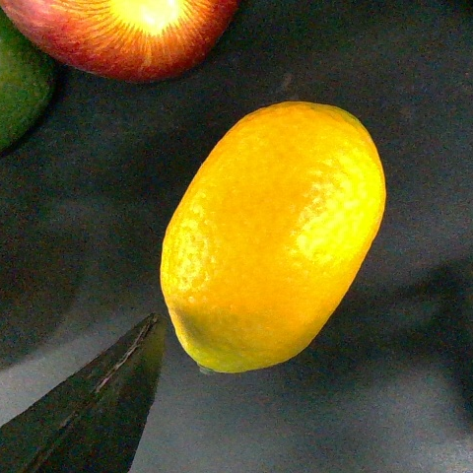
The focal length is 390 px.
For the jaws to point directly at the green fruit, the camera frame direction is up.
The photo places the green fruit at a depth of 12.6 centimeters.
In the camera picture, the vertical way to aim at the black shelf deck is up.
Measured against the claw, the lemon lies left.
For the jaws to point directly at the red apple, the camera frame direction is up.
Going by the hand-eye camera, the hand must shift toward the lemon up.
Aligning the TCP with the green fruit requires a shift to the left.
To grasp the red apple, the jaws have to slide left.
